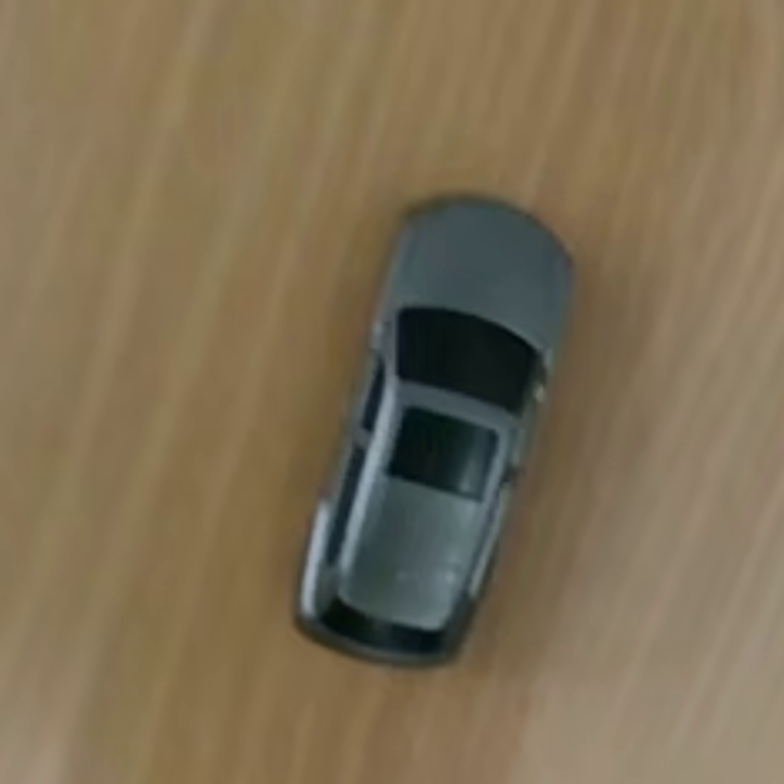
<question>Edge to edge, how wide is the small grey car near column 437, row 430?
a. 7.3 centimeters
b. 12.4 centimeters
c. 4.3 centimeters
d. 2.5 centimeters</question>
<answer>d.</answer>
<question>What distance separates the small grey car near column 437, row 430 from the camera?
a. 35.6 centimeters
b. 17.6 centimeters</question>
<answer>b.</answer>
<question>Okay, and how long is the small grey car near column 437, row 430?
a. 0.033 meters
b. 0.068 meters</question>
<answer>b.</answer>
